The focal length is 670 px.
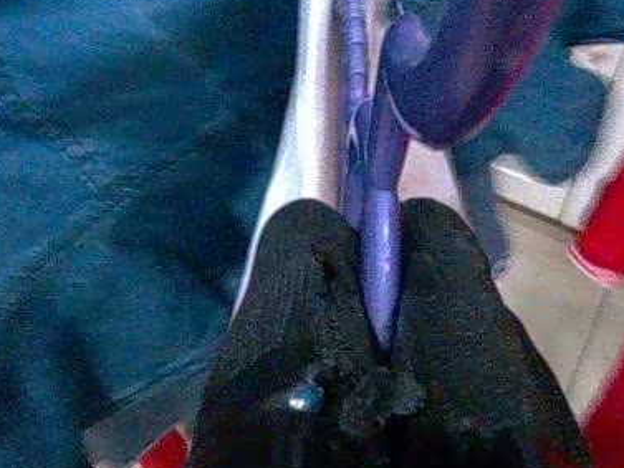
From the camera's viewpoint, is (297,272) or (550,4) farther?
(297,272)

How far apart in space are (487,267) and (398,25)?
3.0cm

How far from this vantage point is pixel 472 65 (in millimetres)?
54

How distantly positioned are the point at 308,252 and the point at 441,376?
2.0 centimetres

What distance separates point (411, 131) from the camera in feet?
0.215

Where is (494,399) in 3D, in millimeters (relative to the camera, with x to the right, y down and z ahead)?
(16, 15, 60)

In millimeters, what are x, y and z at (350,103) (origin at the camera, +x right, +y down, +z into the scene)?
(7, -23, 117)

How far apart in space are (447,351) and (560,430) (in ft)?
0.039

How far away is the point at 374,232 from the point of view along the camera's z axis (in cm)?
8.0

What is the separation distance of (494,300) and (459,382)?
1.3 cm

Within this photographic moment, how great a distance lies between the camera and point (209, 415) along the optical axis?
6.3 centimetres

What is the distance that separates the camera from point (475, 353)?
0.212 ft

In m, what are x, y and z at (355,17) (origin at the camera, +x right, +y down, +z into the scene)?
(0.009, -0.044, 0.131)

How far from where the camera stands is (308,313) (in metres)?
0.066

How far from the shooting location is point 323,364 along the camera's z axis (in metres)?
0.062

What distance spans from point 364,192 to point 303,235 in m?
0.013

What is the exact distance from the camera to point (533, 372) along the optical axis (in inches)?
2.54

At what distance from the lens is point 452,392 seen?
0.202 ft
